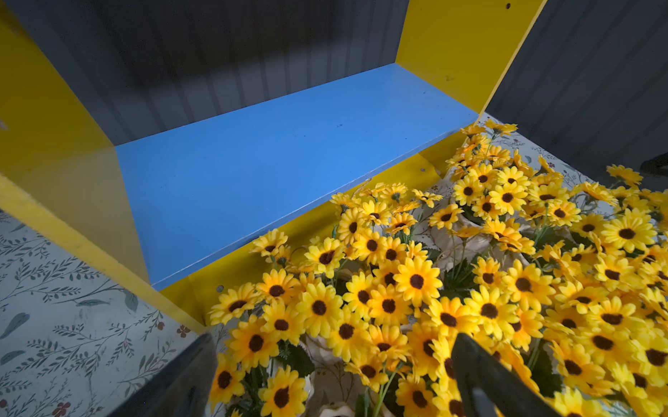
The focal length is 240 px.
[INFO] closer: the point at x=63, y=40 or the point at x=342, y=297: the point at x=342, y=297
[INFO] the point at x=545, y=83 depth beyond the point at x=276, y=404: 0.435 metres
[INFO] the point at x=591, y=105 camera distance: 0.554 metres
[INFO] camera depth of the point at x=77, y=254: 0.149 metres
[INFO] the point at x=380, y=8 depth estimate: 0.589 metres
